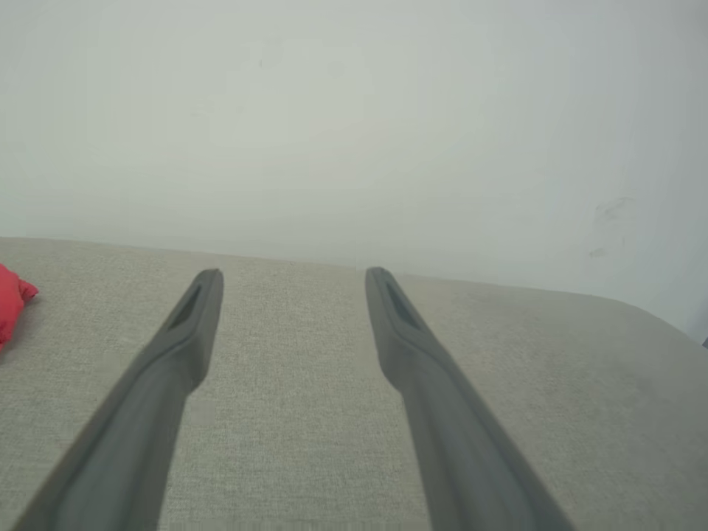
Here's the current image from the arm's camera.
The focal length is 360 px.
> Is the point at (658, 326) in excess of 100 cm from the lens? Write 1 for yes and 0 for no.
0
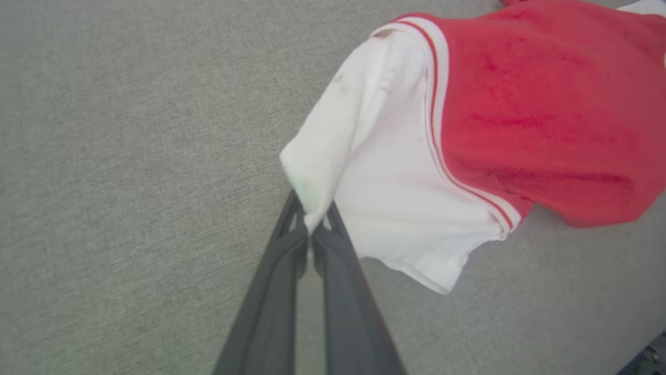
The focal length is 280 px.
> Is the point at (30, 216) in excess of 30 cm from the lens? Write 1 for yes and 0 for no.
0
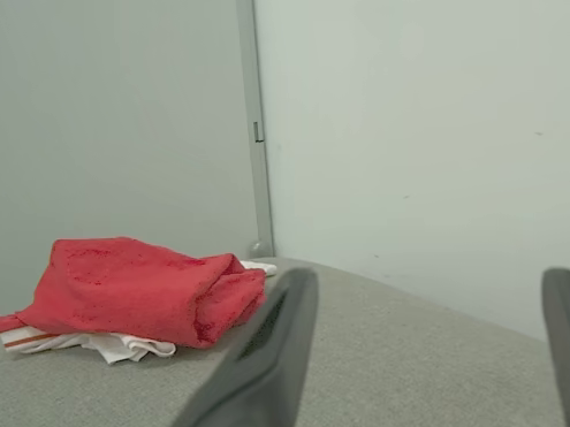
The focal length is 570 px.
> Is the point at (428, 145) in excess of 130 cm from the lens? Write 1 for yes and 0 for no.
0
